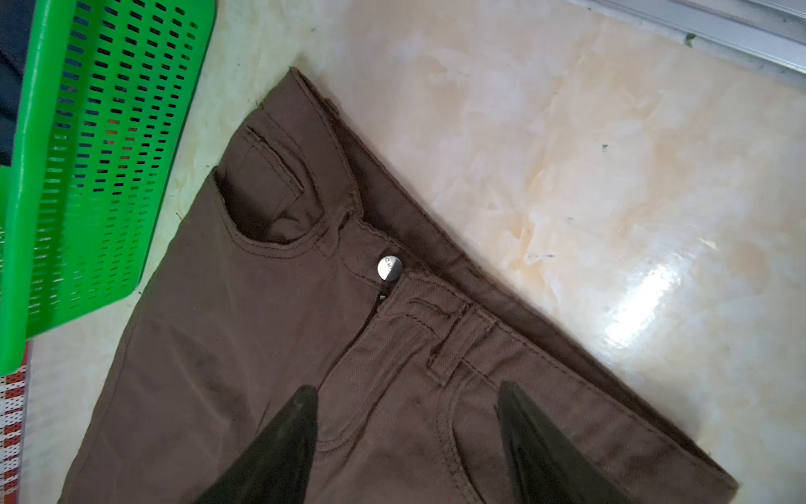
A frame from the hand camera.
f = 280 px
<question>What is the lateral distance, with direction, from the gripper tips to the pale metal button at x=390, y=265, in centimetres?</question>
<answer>left 1.1 centimetres</answer>
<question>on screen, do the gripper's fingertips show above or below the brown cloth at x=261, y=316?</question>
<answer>below</answer>
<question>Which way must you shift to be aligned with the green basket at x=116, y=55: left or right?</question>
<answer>left</answer>
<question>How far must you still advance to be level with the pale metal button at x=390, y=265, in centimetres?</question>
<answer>9.4 centimetres</answer>
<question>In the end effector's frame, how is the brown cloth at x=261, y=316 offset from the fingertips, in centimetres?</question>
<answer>left 11.7 centimetres, down 6.0 centimetres, forward 11.7 centimetres</answer>
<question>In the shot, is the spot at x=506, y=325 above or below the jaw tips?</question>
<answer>above</answer>
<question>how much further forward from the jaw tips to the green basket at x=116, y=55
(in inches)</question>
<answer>5.6 inches</answer>
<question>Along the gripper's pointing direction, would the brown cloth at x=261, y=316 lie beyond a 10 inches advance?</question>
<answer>no</answer>
